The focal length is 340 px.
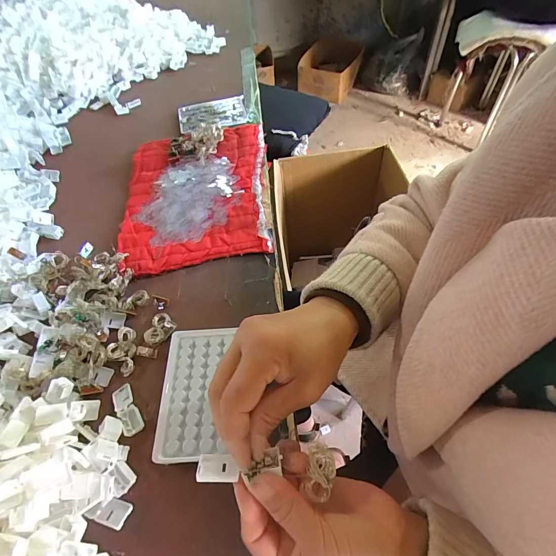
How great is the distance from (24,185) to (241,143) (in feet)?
1.228

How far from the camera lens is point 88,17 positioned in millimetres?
837

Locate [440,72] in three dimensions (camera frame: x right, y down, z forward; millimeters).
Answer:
(855, -1079, 1776)

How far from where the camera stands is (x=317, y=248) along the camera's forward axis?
1214 mm

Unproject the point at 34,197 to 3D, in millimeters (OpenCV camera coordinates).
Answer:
(-394, -130, 547)

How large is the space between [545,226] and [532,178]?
44 mm

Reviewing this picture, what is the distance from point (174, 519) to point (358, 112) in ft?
6.661

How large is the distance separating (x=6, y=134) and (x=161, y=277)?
441 mm

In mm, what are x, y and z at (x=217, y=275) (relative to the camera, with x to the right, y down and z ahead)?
(-80, -4, 449)

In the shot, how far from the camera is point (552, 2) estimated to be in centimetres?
115.2

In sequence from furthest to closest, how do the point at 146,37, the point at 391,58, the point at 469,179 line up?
the point at 391,58, the point at 146,37, the point at 469,179

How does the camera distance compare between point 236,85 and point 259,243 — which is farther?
point 236,85

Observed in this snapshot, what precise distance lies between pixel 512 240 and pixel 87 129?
0.767m

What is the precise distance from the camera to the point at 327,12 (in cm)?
215.6

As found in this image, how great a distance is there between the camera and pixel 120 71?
2.614 feet

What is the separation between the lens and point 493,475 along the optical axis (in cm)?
19.7

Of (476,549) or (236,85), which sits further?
(236,85)

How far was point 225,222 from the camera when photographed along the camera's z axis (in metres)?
0.496

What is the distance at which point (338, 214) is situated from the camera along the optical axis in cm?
111.7

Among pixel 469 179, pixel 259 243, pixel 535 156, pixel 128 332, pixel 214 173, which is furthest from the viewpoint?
pixel 214 173

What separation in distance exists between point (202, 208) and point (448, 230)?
372 mm

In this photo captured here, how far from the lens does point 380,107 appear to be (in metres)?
1.886
